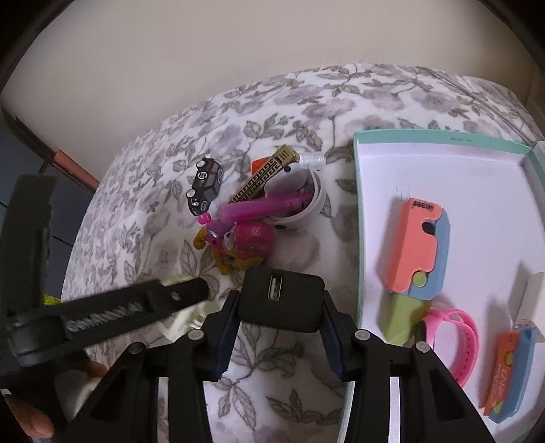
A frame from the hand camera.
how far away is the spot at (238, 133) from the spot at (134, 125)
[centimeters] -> 60.0
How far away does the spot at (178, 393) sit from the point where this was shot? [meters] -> 0.046
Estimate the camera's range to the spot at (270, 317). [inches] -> 3.7
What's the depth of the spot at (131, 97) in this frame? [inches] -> 16.8
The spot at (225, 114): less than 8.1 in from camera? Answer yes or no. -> No.
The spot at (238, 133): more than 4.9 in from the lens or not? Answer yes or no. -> Yes.
